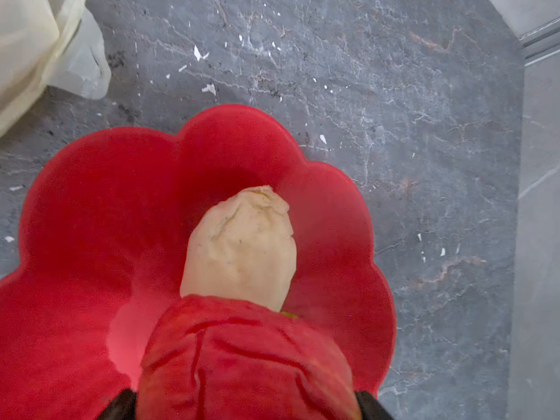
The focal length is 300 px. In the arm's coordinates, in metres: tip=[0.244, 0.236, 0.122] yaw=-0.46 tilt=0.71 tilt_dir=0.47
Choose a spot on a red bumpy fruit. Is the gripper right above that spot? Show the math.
Red bumpy fruit: pixel (244, 404)
Where the gripper would land: (243, 403)
Error right in the image ≈ -0.009 m
Error up in the image ≈ 0.010 m
Image right, in the arm's axes = (cos(yaw), sin(yaw)) = (cos(-0.46), sin(-0.46)) = (0.896, -0.444)
Image up, in the arm's axes = (-sin(yaw), cos(yaw)) = (0.444, 0.896)
Move = error right × image right + error up × image up = -0.009 × (0.896, -0.444) + 0.010 × (0.444, 0.896) = (-0.004, 0.013) m
New position = tip + move = (0.244, 0.236) + (-0.004, 0.013) = (0.240, 0.249) m
Length of the move = √((-0.004)² + 0.013²) = 0.014 m
Lined up (within 0.02 m)? 0.014 < 0.02, so yes
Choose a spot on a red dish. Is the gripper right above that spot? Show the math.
Red dish: pixel (45, 288)
Where the gripper would land: (243, 403)
Error right in the image ≈ -0.061 m
Error up in the image ≈ 0.030 m
Image right, in the arm's axes = (cos(yaw), sin(yaw)) = (cos(-0.46), sin(-0.46)) = (0.896, -0.444)
Image up, in the arm's axes = (-sin(yaw), cos(yaw)) = (0.444, 0.896)
Move = error right × image right + error up × image up = -0.061 × (0.896, -0.444) + 0.030 × (0.444, 0.896) = (-0.041, 0.054) m
New position = tip + move = (0.244, 0.236) + (-0.041, 0.054) = (0.203, 0.290) m
Length of the move = √((-0.041)² + 0.054²) = 0.068 m
Lined up (within 0.02 m)? 0.068 ≥ 0.02, so no
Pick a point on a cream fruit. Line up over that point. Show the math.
Cream fruit: pixel (244, 246)
Where the gripper would land: (243, 403)
Error right in the image ≈ 0.024 m
Error up in the image ≈ 0.048 m
Image right, in the arm's axes = (cos(yaw), sin(yaw)) = (cos(-0.46), sin(-0.46)) = (0.896, -0.444)
Image up, in the arm's axes = (-sin(yaw), cos(yaw)) = (0.444, 0.896)
Move = error right × image right + error up × image up = 0.024 × (0.896, -0.444) + 0.048 × (0.444, 0.896) = (0.043, 0.032) m
New position = tip + move = (0.244, 0.236) + (0.043, 0.032) = (0.287, 0.268) m
Length of the move = √(0.043² + 0.032²) = 0.054 m
Already lined up (within 0.02 m)? 0.054 ≥ 0.02, so no
